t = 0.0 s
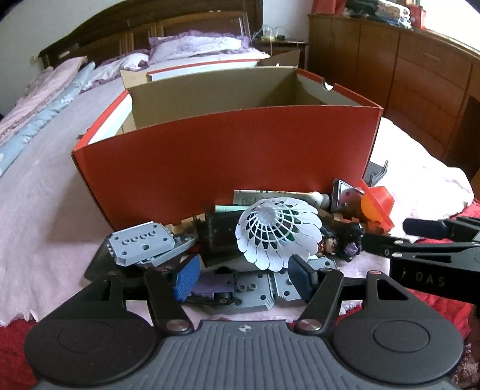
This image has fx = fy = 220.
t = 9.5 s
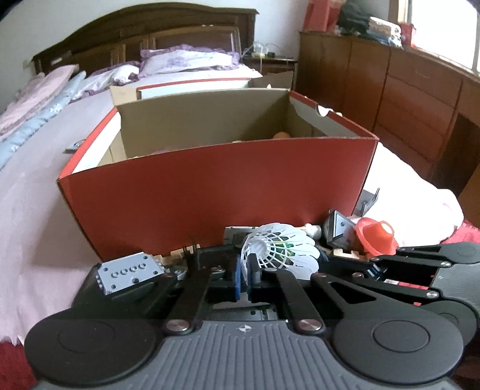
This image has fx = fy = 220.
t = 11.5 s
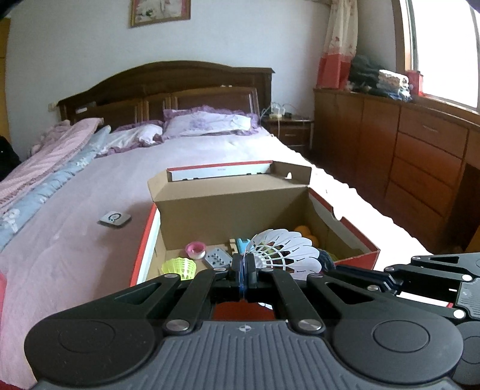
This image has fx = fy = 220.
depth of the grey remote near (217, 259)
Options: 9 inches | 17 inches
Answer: 17 inches
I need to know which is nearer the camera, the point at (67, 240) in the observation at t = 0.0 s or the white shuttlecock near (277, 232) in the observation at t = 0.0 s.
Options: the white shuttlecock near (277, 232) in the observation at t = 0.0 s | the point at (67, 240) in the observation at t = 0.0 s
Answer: the white shuttlecock near (277, 232) in the observation at t = 0.0 s
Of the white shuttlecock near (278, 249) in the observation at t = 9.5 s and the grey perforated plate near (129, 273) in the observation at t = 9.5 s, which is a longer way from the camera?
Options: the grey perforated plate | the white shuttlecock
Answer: the grey perforated plate
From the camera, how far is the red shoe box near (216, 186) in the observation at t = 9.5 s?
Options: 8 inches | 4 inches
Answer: 8 inches
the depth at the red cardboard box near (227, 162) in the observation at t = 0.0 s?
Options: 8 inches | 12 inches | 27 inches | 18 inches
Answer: 8 inches
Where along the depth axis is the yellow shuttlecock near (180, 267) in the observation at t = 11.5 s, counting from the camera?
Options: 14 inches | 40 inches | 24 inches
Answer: 14 inches
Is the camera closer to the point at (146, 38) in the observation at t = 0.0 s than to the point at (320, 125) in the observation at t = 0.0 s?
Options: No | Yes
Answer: No
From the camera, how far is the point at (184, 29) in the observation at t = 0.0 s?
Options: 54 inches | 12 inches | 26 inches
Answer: 54 inches
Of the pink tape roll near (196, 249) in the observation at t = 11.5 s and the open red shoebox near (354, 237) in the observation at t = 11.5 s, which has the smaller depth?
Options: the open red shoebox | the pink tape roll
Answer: the open red shoebox
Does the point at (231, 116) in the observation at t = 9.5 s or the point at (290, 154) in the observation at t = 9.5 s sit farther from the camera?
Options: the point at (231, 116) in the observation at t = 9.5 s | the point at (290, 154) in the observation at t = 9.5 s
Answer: the point at (231, 116) in the observation at t = 9.5 s
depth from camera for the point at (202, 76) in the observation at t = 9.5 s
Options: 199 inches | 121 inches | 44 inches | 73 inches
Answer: 44 inches
